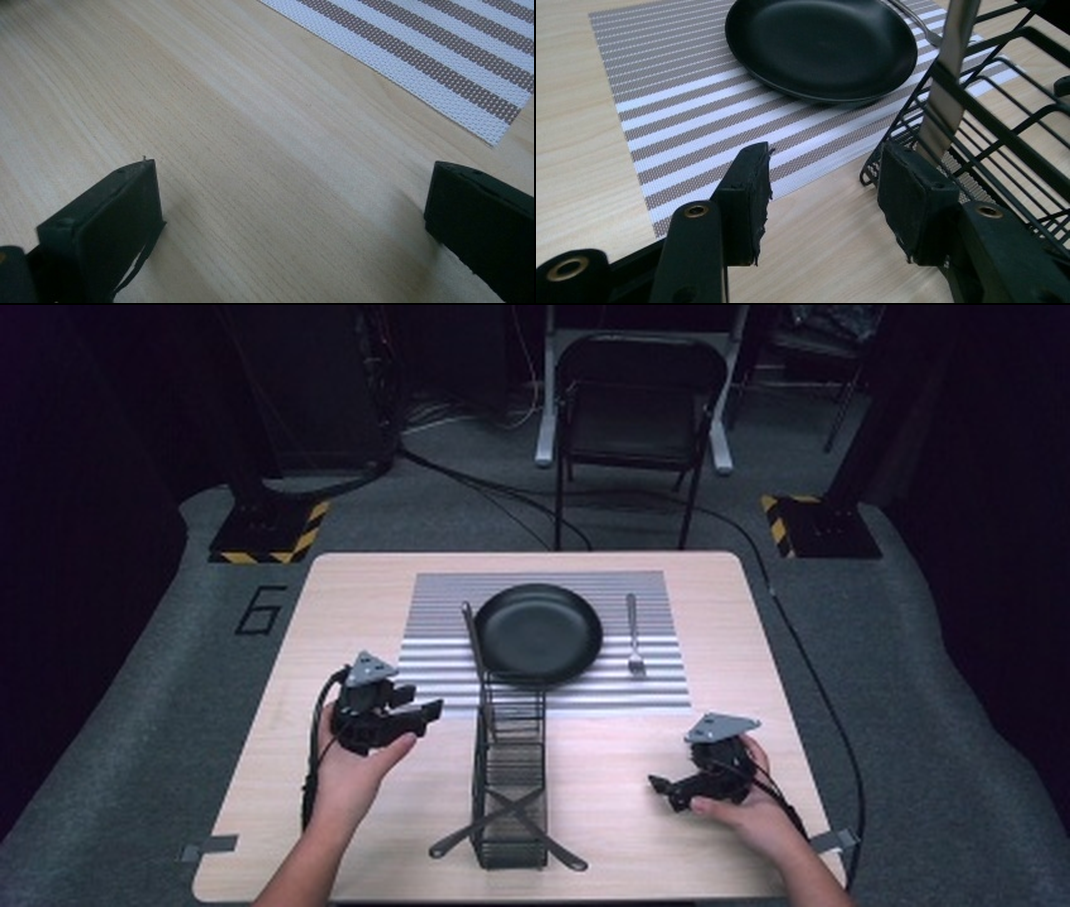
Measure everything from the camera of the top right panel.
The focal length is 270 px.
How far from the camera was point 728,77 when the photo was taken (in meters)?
0.284

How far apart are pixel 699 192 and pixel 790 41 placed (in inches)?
7.83

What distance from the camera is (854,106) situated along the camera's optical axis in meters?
0.282

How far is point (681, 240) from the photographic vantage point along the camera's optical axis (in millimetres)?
60

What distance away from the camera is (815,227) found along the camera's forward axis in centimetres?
21.1

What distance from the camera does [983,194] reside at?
0.238 meters

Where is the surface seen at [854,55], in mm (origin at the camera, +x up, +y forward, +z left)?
(111, 314, -59)

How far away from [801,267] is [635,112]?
199 mm

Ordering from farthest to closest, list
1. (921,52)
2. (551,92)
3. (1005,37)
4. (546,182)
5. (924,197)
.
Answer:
(921,52), (551,92), (546,182), (1005,37), (924,197)

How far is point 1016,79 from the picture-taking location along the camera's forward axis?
0.342 m

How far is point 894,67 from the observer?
0.296 meters

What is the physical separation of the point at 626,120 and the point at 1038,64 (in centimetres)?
49.5

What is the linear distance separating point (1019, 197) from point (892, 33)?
0.218 meters

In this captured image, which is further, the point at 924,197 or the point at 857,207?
the point at 857,207

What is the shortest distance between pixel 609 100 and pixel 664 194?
116mm

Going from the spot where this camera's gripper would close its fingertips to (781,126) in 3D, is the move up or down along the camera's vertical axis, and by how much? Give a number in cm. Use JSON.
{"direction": "up", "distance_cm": 3.1}

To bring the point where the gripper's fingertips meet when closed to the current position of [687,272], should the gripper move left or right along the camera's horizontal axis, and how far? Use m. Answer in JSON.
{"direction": "left", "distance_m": 0.032}

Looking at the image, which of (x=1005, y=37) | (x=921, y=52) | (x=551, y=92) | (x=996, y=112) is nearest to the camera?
(x=1005, y=37)

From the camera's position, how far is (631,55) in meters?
0.286

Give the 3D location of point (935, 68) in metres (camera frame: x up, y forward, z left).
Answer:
(0.038, 0.125, -0.061)

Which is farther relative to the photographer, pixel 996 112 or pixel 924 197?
pixel 996 112

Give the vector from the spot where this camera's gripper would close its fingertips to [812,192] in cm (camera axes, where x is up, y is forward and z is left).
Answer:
(-2.6, 11.3, 0.2)

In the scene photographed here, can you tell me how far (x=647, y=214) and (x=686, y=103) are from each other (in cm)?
11.0

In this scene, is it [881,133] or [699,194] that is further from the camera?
[881,133]

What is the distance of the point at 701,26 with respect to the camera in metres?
0.322

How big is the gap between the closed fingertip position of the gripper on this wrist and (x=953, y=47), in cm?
7.5

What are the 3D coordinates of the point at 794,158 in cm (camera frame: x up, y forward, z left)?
(-0.6, 24.2, 0.7)
